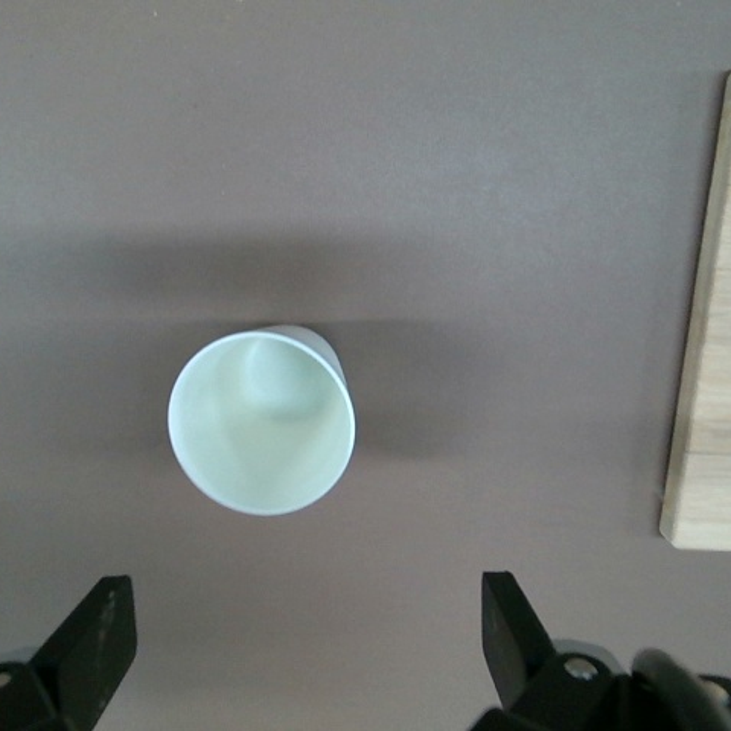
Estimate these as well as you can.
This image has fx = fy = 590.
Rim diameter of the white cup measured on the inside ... 7.0 cm
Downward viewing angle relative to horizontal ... 77 degrees
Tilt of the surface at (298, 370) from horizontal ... 1 degree
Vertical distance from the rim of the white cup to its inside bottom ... 7.9 cm
